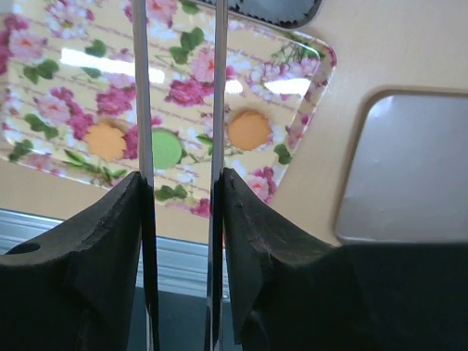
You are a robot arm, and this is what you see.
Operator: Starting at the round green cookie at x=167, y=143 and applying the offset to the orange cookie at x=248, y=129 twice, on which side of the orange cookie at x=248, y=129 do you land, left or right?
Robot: right
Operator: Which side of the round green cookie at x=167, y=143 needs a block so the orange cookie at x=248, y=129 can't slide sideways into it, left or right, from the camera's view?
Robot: right
